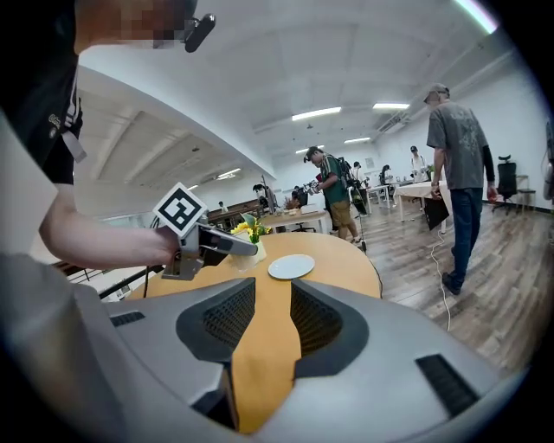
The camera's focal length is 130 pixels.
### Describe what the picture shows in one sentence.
A fisheye view from a gripper shows a wooden table with a pale plate and yellow flowers, another gripper device with a black-and-white square marker beside them, and several people standing in a large bright room with a wood-look floor.

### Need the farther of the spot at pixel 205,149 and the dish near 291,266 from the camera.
spot at pixel 205,149

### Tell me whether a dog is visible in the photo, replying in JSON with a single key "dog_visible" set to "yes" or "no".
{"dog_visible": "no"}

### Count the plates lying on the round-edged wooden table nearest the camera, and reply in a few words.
One plate

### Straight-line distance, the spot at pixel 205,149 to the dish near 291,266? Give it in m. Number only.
5.07

